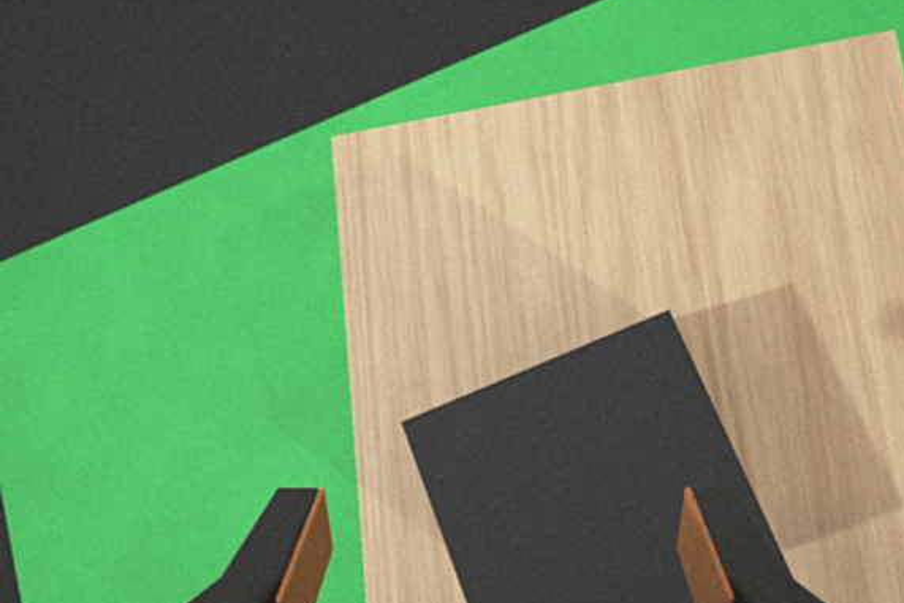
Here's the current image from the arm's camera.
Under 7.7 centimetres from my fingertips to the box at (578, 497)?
No.

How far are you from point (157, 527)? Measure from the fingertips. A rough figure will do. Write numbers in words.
Thirty-five centimetres.

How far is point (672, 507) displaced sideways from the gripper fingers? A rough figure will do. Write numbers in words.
Right six centimetres.

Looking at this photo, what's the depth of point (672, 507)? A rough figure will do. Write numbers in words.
Twenty-three centimetres.

